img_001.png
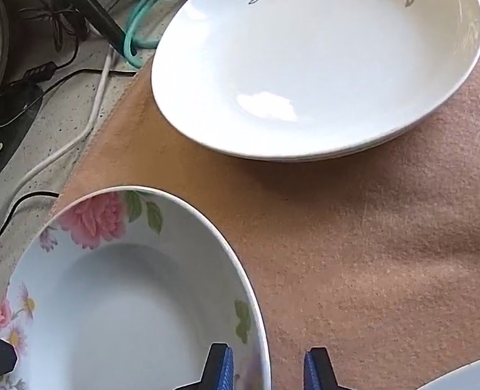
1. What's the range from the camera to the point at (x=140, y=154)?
9.1 inches
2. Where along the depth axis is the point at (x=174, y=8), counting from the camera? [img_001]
14.0 inches
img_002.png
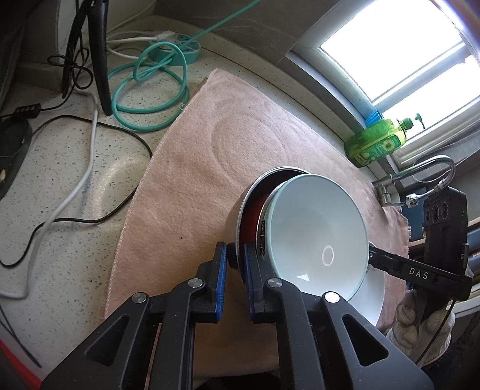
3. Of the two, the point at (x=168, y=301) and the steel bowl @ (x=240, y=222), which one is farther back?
the steel bowl @ (x=240, y=222)
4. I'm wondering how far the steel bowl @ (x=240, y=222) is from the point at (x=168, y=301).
2.6 inches
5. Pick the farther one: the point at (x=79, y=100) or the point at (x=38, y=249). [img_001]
the point at (x=79, y=100)
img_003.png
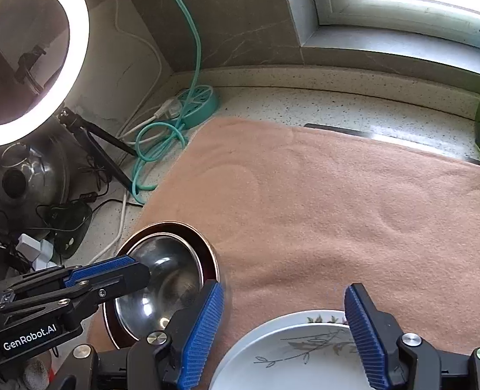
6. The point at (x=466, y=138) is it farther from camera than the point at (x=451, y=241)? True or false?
true
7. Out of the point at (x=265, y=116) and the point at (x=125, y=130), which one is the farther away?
the point at (x=125, y=130)
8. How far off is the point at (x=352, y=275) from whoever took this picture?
8.9 inches
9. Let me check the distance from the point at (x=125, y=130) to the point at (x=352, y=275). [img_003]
20.9 inches
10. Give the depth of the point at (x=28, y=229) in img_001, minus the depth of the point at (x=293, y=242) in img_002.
6.5 inches
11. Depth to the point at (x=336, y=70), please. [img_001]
7.6 inches
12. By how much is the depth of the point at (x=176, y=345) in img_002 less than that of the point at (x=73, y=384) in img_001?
5.5 inches
